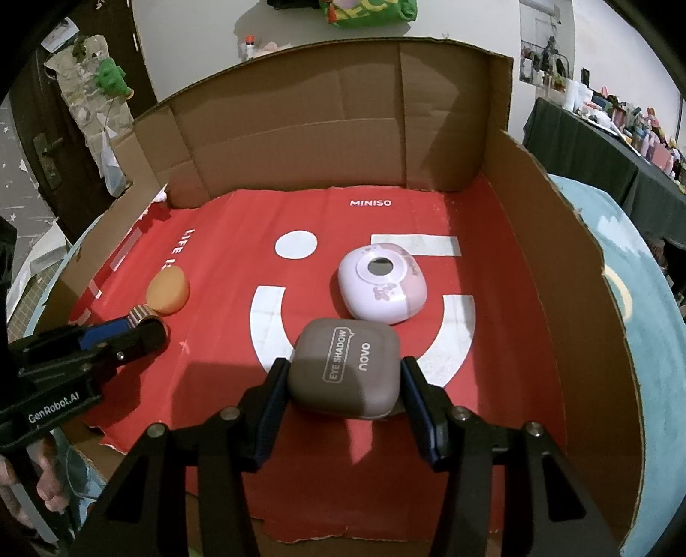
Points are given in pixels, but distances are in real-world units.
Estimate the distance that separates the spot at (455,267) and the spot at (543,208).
They're about 2.9 in apart.

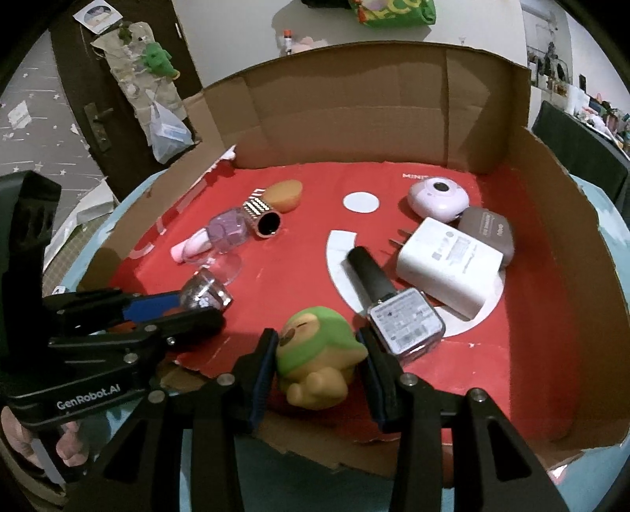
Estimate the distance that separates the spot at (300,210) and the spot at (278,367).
They're about 5.9 in apart.

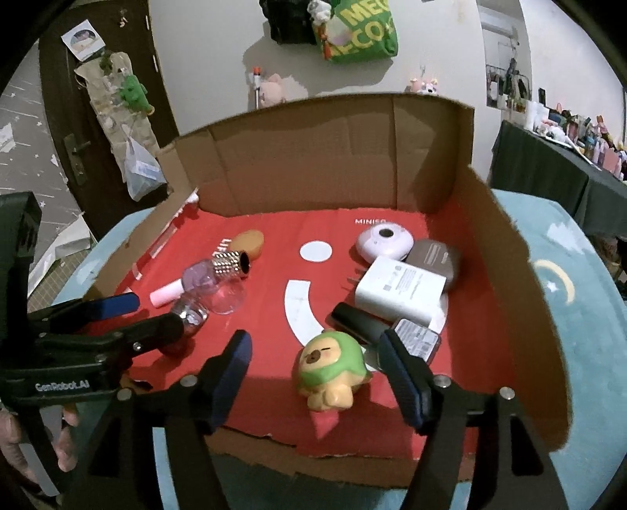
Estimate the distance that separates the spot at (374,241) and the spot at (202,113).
They're about 56.0 in apart.

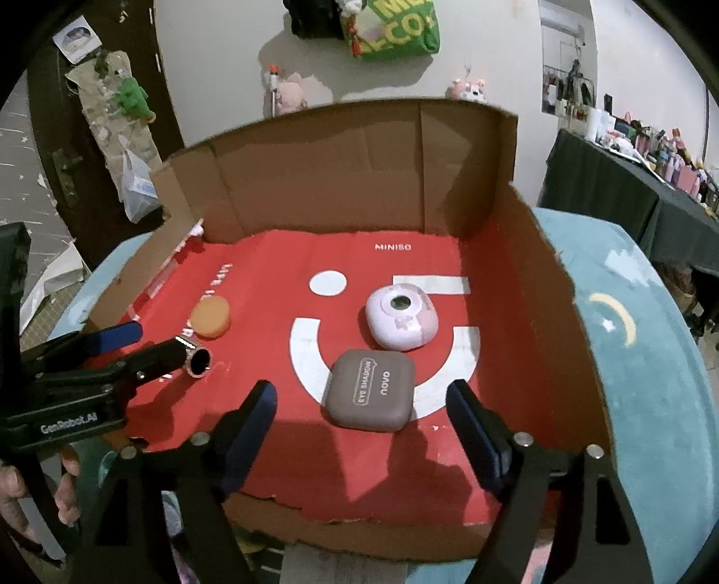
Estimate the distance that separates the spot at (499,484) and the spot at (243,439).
They're about 3.1 in apart.

